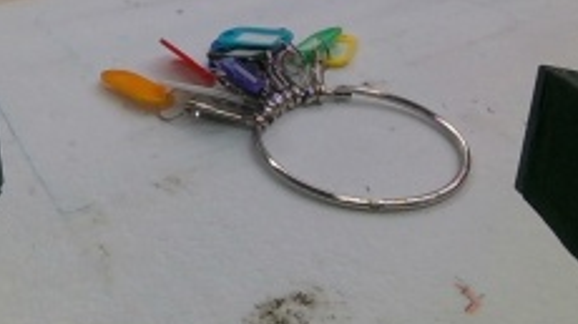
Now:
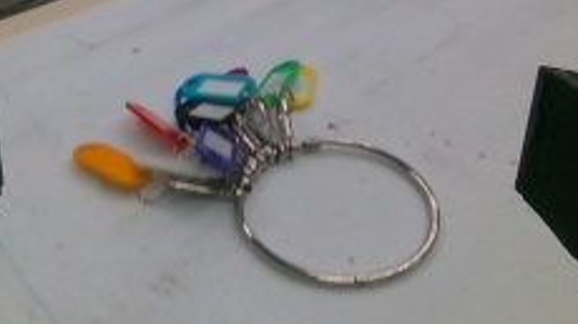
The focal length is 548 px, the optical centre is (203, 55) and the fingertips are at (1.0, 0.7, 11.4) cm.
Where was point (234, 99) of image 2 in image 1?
[269, 45]
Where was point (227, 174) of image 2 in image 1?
[249, 100]
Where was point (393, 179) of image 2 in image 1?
[425, 131]
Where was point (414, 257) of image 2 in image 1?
[438, 192]
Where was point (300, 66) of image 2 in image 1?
[342, 34]
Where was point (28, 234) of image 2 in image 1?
[44, 132]
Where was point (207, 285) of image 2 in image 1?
[212, 190]
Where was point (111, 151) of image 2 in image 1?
[138, 77]
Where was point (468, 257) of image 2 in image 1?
[498, 201]
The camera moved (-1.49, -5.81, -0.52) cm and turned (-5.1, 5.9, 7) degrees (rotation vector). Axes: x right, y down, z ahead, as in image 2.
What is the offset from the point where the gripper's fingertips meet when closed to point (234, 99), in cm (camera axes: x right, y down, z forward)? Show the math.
In image 1: (269, 45)
Lens distortion: small
Corrected for the turn = (269, 45) rotated by (5.1, -5.9, -7) degrees = (208, -8)
Parallax in y = -8 − 99 = -107 px
Pixels from centre = -8 − 55 = -63 px
Depth = (focal length × move down − pixels from centre × move ahead) ÷ parallax = (548 × (-5.81) − (-63) × (-0.52)) ÷ (-107) = (-3183.88 − 32.76) ÷ (-107) = -3216.64 ÷ (-107) = 30.1 cm
Right of the camera = (x − centre x) × depth ÷ focal length = (234 − 203) × 30.1 ÷ 548 = 1.7 cm
Down from the camera = (y − centre y) × depth ÷ focal length = (99 − 55) × 30.1 ÷ 548 = 2.4 cm
From the fingertips = (right, down, depth) − fingertips = (1.7, 2.4, 30.1) − (1.0, 0.7, 11.4) = (0.7, 1.7, 18.7) cm
Between the fingers? no
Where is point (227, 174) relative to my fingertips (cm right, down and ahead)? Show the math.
In image 1: (249, 100)
Lens distortion: small
Corrected for the turn = (249, 100) rotated by (5.1, -5.9, -7) degrees = (195, 49)
Parallax in y = 49 − 174 = -125 px
Pixels from centre = 49 − 55 = -6 px
Depth = (focal length × move down − pixels from centre × move ahead) ÷ parallax = (548 × (-5.81) − (-6) × (-0.52)) ÷ (-125) = (-3183.88 − 3.12) ÷ (-125) = -3187 ÷ (-125) = 25.5 cm
Right of the camera = (x − centre x) × depth ÷ focal length = (227 − 203) × 25.5 ÷ 548 = 1.1 cm
Down from the camera = (y − centre y) × depth ÷ focal length = (174 − 55) × 25.5 ÷ 548 = 5.5 cm
From the fingertips = (right, down, depth) − fingertips = (1.1, 5.5, 25.5) − (1.0, 0.7, 11.4) = (0.1, 4.8, 14.1) cm
Between the fingers? no
